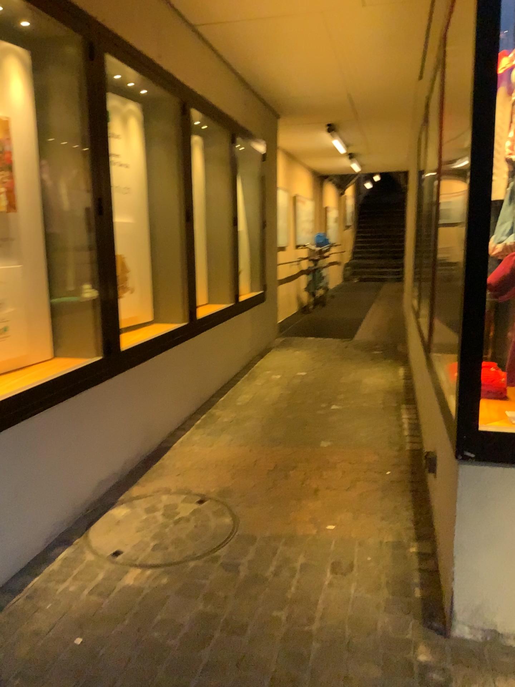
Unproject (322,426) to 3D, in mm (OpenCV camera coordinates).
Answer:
(433, 600, 3768)

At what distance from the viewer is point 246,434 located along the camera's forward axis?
3611mm

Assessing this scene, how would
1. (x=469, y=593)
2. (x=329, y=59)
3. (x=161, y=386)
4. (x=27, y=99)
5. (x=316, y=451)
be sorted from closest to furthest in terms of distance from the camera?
(x=469, y=593) < (x=27, y=99) < (x=316, y=451) < (x=161, y=386) < (x=329, y=59)

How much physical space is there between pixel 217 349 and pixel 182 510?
2.27 m

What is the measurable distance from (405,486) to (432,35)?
2.14 metres

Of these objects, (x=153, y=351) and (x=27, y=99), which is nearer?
(x=27, y=99)

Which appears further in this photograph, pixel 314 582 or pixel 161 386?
pixel 161 386

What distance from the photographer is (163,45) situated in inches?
137

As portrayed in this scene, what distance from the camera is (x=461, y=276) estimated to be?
155 cm

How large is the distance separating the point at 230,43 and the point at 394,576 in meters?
3.63

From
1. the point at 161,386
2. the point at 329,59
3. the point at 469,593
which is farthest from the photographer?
the point at 329,59

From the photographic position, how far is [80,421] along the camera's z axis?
103 inches

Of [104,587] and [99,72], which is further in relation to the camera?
[99,72]

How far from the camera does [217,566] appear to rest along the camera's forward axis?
85.8 inches

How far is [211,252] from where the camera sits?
4.75 metres

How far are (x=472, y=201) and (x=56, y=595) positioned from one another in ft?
6.09

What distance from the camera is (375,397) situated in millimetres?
4426

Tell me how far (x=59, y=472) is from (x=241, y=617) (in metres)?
1.05

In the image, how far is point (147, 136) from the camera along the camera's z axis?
12.1 ft

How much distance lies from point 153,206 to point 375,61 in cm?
214

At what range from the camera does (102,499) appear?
9.05 ft

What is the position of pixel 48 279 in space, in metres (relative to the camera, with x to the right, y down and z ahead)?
(-1.01, -0.28, 2.76)

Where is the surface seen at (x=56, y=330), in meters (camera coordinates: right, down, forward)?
(-0.98, -0.03, 2.79)
